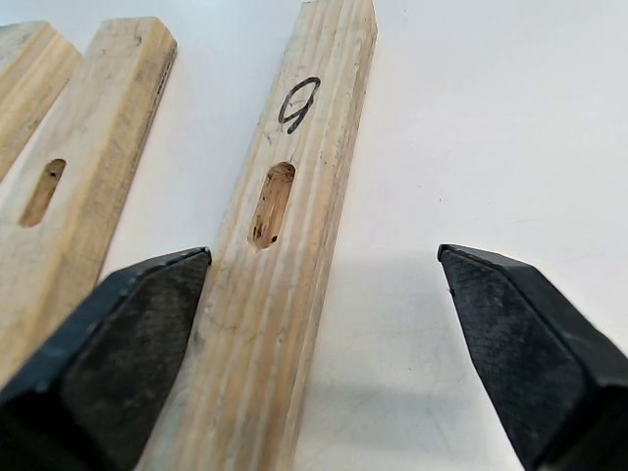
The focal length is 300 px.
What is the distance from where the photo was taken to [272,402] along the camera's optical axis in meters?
0.075

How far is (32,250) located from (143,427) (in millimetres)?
82

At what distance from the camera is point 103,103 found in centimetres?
13.1

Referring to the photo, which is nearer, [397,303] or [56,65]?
[397,303]

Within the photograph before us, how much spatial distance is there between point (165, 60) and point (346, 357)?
6.92 inches

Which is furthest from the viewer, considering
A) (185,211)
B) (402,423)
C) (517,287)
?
(185,211)

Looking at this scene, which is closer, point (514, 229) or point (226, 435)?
point (226, 435)

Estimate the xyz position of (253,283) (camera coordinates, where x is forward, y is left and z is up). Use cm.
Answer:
(8.8, 1.9, -1.1)

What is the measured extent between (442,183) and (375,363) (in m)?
0.072

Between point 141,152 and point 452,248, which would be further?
point 141,152

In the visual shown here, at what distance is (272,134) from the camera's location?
0.362ft

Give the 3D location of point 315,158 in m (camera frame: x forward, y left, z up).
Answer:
(0.103, 0.001, 0.031)

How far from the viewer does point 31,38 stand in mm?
148

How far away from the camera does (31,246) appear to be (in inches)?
4.08

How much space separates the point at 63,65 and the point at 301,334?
19.4cm

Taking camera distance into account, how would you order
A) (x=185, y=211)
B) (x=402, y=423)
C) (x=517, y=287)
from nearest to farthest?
(x=517, y=287)
(x=402, y=423)
(x=185, y=211)

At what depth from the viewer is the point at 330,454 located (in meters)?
0.086

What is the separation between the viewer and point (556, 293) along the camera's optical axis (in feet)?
0.197

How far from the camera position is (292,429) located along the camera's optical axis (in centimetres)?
8.3

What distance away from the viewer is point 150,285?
0.067 m

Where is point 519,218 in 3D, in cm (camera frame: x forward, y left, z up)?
(10.5, -7.1, 1.0)

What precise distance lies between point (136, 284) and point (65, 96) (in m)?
0.130

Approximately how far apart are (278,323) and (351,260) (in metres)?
0.039
